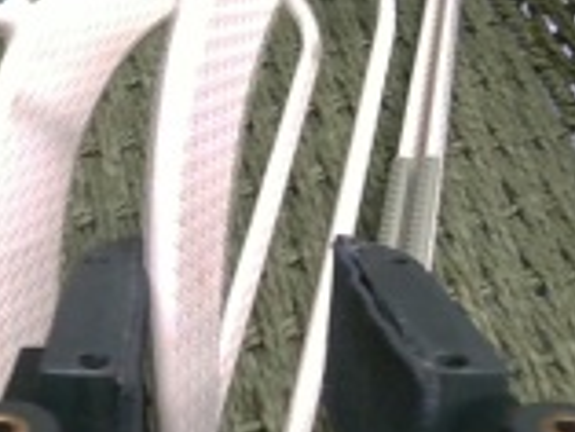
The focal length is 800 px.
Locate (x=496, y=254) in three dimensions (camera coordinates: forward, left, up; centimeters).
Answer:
(25.2, -6.1, -1.2)

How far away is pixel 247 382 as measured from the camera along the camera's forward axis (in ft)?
0.704

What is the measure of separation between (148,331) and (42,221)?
0.096 ft

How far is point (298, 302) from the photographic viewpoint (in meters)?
0.231

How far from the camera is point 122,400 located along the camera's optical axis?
0.074m

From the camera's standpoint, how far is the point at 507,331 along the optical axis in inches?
9.37

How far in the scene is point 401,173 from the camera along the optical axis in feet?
0.855

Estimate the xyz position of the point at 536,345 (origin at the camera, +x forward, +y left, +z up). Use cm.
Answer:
(23.6, -6.9, -3.7)

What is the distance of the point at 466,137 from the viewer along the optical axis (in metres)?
0.277

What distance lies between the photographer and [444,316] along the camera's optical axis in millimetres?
90

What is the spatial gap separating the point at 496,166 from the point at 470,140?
0.012 meters

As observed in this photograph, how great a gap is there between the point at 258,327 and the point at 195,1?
0.470 feet

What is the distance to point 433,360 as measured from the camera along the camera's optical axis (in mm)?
80

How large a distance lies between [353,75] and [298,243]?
0.240 ft

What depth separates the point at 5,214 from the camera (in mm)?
102

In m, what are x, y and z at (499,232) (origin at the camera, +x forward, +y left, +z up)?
(0.257, -0.063, -0.006)

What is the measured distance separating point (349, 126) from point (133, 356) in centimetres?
20.0

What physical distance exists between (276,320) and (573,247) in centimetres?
9.6
